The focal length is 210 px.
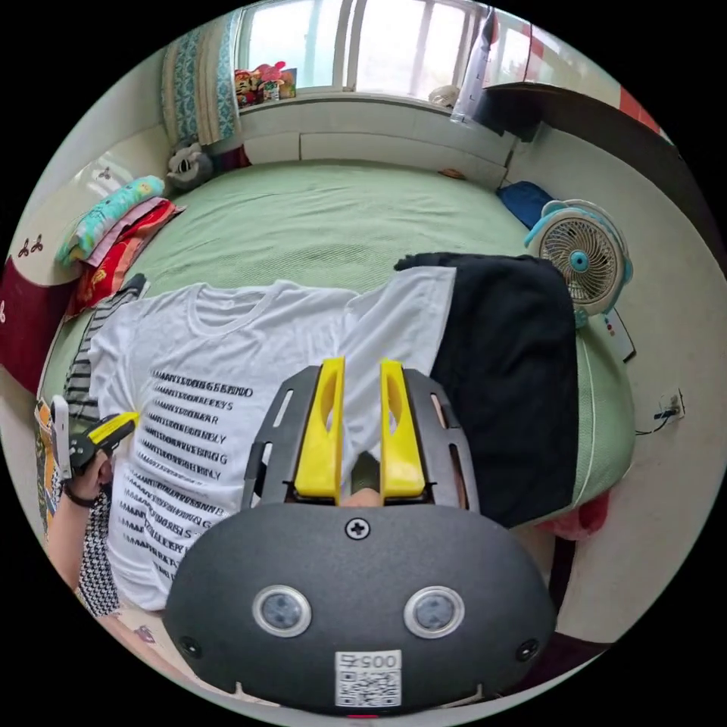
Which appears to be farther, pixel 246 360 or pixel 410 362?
pixel 246 360

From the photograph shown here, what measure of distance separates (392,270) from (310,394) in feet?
1.171

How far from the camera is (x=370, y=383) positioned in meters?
0.235

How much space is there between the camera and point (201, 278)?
0.354 m

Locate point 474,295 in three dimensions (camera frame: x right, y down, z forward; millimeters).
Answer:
(119, -77, 206)

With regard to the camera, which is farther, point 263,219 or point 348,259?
point 263,219

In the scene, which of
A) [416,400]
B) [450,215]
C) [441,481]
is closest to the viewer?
[441,481]

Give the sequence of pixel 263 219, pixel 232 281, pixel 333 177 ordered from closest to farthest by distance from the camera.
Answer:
pixel 232 281 < pixel 263 219 < pixel 333 177

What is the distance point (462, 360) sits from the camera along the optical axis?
19.0 centimetres

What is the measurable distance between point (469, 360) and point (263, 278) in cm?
38.4

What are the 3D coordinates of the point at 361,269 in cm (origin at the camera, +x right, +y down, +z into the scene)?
(-0.8, -18.3, 38.0)

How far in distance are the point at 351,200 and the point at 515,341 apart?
0.658 metres

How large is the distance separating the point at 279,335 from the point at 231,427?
15.1cm

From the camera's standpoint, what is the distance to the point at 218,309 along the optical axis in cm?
32.4

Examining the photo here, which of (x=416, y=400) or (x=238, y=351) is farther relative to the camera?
(x=238, y=351)

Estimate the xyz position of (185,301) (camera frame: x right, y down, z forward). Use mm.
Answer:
(-367, -130, 324)

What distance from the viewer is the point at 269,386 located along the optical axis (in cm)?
27.4

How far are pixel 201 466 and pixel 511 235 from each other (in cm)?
102.8

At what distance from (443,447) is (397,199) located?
792 millimetres

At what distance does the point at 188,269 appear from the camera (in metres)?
0.366

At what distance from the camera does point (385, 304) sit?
24.4 centimetres

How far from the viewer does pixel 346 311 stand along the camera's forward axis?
32.0 centimetres

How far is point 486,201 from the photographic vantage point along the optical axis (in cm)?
72.4
